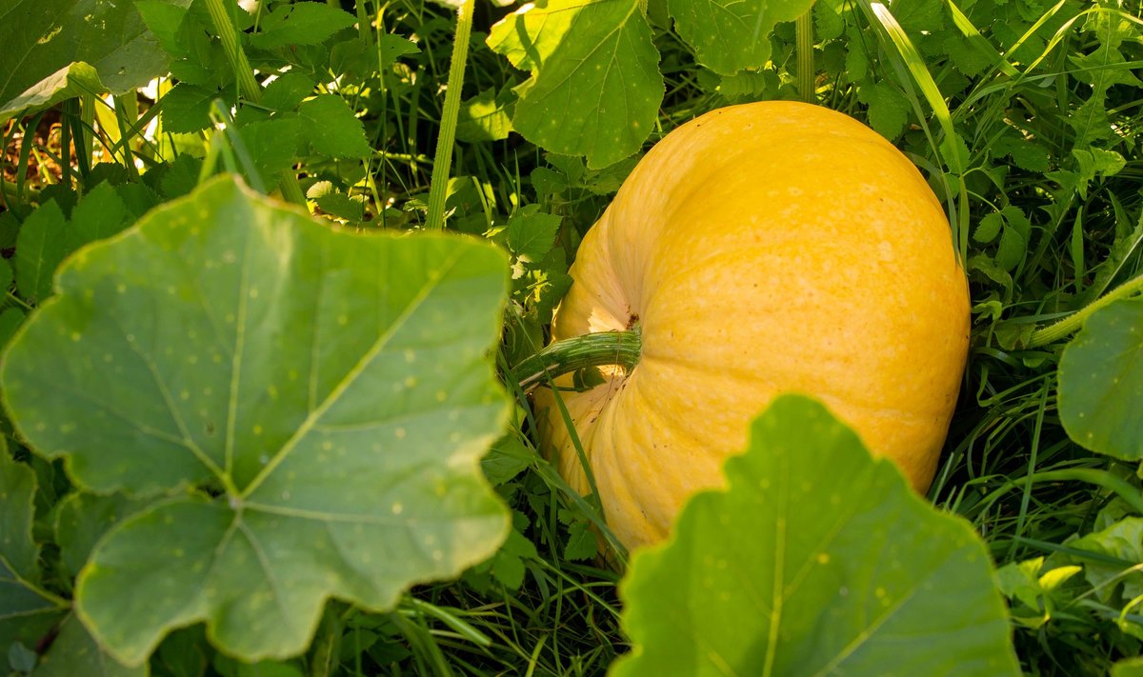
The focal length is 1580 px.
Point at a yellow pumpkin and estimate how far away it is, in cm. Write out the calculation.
Pixel: (759, 305)
Opposite edges: (556, 455), (924, 181)
Size in pixels = sqrt((924 - 556)^2 + (455 - 181)^2) = 459 px
Actual size ≈ 29.8 cm
Depth = focal length * actual size / size in pixels = 1580 * 29.8 / 459 = 102.6 cm
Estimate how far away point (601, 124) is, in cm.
112.9
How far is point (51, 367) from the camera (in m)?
0.80
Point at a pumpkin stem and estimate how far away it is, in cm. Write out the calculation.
Pixel: (579, 357)
Opposite edges: (512, 374), (641, 340)
Size in pixels = sqrt((641 - 512)^2 + (374 - 340)^2) = 133 px
Actual size ≈ 9.5 cm
Depth = focal length * actual size / size in pixels = 1580 * 9.5 / 133 = 112.9 cm
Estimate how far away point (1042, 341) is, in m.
1.06
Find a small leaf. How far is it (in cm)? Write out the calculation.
Pixel: (40, 250)
Opposite edges: (30, 301), (50, 200)
Size in pixels = sqrt((50 - 30)^2 + (301 - 200)^2) = 103 px
Actual size ≈ 6.1 cm
Depth = focal length * actual size / size in pixels = 1580 * 6.1 / 103 = 93.6 cm
